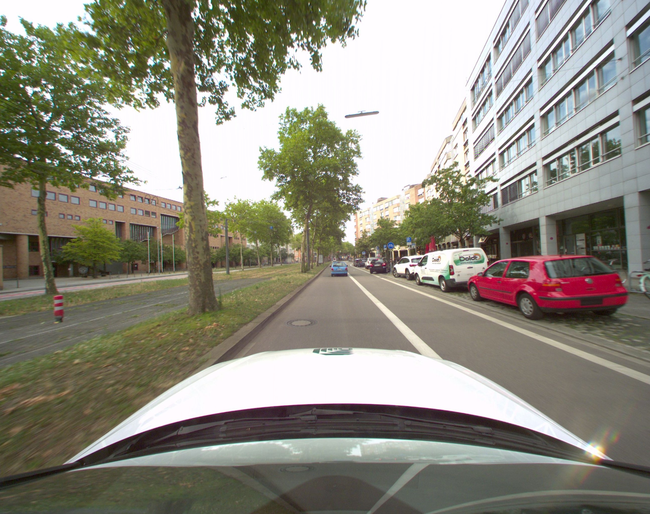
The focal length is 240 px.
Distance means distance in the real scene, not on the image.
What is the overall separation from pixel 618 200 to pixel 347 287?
47.1 feet

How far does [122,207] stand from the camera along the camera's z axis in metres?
57.7

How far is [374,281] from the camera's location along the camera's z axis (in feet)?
53.5

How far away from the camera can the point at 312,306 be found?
25.3ft

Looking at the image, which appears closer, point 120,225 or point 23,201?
point 23,201

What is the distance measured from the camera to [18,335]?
6.21 meters

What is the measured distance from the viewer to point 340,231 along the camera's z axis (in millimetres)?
55975

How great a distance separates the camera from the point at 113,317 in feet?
25.4

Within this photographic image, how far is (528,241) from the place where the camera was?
77.2ft

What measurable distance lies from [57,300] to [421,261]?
59.7 feet

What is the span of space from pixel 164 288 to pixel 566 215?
28.1 metres

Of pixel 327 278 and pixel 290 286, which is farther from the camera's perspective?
pixel 327 278

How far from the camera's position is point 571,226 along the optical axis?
19759 mm

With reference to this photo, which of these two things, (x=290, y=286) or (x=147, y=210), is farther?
(x=147, y=210)

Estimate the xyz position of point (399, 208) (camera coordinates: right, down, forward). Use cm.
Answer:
(2214, -1461, 7689)

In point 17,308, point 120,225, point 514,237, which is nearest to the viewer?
point 17,308

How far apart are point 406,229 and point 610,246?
3183 centimetres

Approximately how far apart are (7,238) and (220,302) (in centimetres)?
6266

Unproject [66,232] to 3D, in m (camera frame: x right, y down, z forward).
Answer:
(-51.26, -4.37, 47.31)

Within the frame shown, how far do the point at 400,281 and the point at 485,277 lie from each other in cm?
858

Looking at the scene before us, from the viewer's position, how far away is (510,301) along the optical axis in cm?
638

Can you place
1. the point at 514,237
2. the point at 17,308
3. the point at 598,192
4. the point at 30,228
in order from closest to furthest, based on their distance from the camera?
the point at 17,308
the point at 598,192
the point at 514,237
the point at 30,228

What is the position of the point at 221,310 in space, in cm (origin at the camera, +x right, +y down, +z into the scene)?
(-273, 135, 614)
